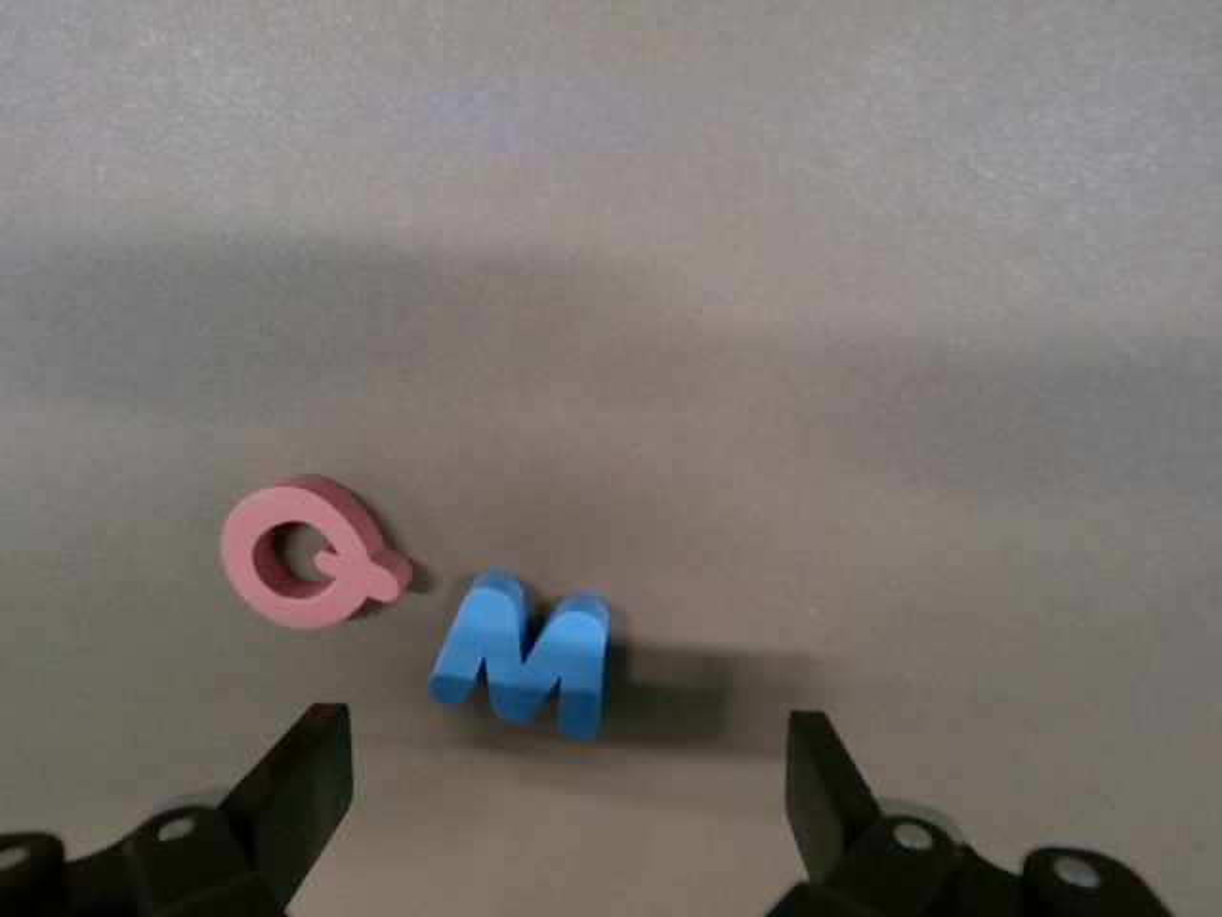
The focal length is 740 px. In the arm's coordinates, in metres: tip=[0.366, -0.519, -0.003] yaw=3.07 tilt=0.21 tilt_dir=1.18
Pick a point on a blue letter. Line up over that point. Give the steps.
Blue letter: at (566, 654)
Going straight down, the gripper lands at: (570, 744)
Gap right in the image: about -0.001 m
Gap up in the image: about 0.023 m
Image right, in the arm's axes = (cos(yaw), sin(yaw)) = (cos(3.07), sin(3.07)) = (-0.997, 0.072)
Image up, in the arm's axes = (-sin(yaw), cos(yaw)) = (-0.072, -0.997)
Move = gap right * image right + gap up * image up = -0.001 * (-0.997, 0.072) + 0.023 * (-0.072, -0.997) = (-0.001, -0.023) m
New position = tip + move = (0.366, -0.519) + (-0.001, -0.023) = (0.365, -0.542) m
Length of the move = sqrt((-0.001)^2 + (-0.023)^2) = 0.023 m
Lined up to begin with (within 0.02 m)? 0.023 >= 0.02, so no
